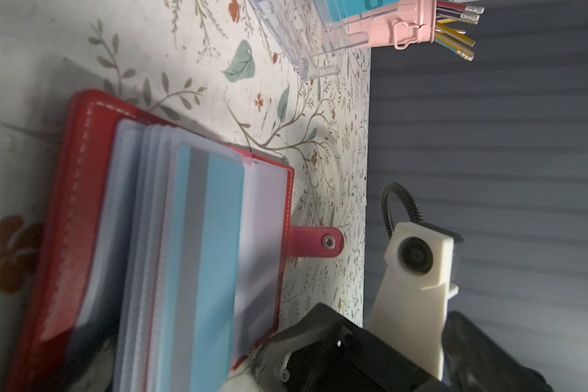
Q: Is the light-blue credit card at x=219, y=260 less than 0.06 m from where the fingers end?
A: Yes.
